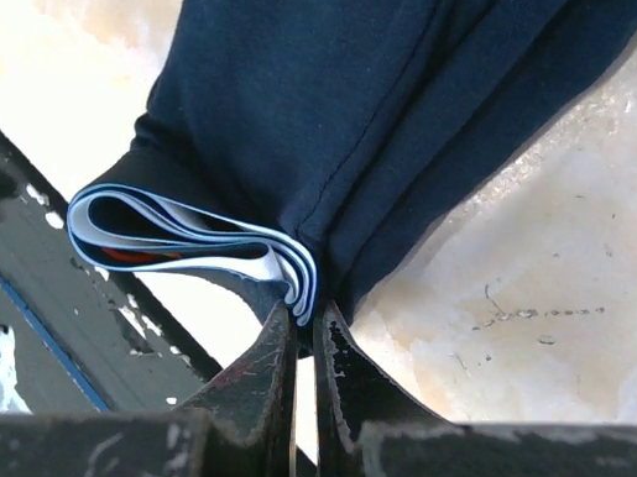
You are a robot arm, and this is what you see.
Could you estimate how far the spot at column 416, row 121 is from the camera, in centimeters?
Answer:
About 12.3 cm.
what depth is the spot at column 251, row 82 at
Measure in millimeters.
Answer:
About 141 mm.
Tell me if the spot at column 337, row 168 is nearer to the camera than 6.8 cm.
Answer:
No.
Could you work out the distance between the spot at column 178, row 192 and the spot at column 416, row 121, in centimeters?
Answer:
About 6.4 cm.
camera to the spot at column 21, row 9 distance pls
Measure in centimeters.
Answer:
About 21.6 cm.
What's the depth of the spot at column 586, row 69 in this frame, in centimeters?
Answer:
About 10.9 cm.
